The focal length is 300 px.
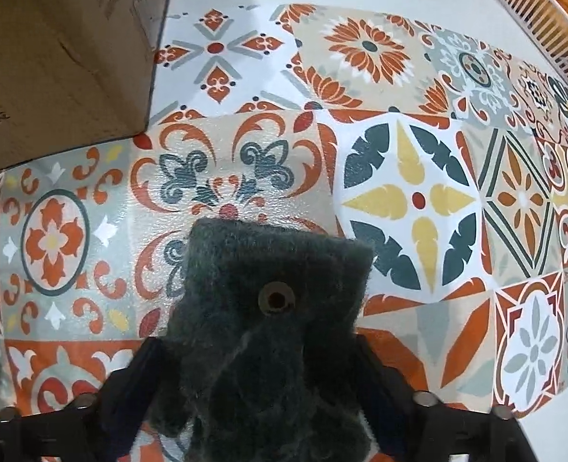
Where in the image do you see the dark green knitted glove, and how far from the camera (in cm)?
(268, 363), 6.6 cm

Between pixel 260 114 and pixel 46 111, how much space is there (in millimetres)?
97

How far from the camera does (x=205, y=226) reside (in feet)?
0.30

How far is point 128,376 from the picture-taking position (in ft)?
0.24

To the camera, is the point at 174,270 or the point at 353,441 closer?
the point at 353,441

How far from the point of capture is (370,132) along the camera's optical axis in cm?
14.0

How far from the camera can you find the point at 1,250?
0.357 ft

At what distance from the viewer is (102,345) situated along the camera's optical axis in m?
0.11

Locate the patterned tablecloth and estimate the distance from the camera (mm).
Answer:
(417,199), 136 mm

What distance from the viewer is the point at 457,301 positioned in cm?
12.9

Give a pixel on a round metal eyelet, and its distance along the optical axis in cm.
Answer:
(275, 299), 8.1 cm

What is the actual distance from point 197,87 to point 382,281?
0.13 meters

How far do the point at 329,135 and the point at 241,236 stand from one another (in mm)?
79

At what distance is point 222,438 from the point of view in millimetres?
59

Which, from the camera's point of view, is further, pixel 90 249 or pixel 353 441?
pixel 90 249

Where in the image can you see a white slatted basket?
(547, 36)

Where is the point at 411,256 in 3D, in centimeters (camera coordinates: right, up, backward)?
(6.0, -1.1, -13.0)

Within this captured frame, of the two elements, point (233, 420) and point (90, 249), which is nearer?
point (233, 420)

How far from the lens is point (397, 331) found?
0.406ft

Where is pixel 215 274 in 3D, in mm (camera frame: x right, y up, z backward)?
(-20, -13, -84)

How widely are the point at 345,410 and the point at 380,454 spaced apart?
0.06 meters
